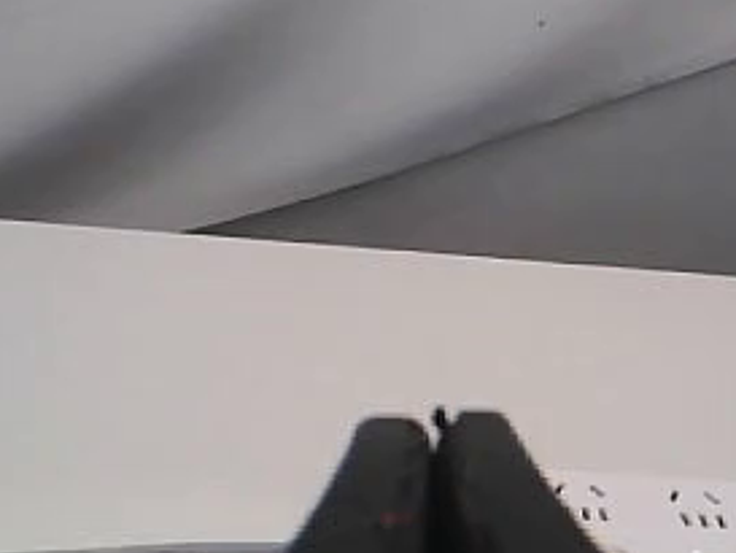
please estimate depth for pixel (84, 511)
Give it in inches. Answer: Maybe 18.5 inches.
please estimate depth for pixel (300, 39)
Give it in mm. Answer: The depth is 859 millimetres.
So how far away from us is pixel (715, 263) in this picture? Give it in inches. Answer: Maybe 38.7 inches.
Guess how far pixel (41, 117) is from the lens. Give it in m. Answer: Roughly 0.856 metres from the viewpoint.
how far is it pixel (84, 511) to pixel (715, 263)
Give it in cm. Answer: Approximately 63.1 centimetres.
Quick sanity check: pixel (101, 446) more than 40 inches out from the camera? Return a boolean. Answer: False
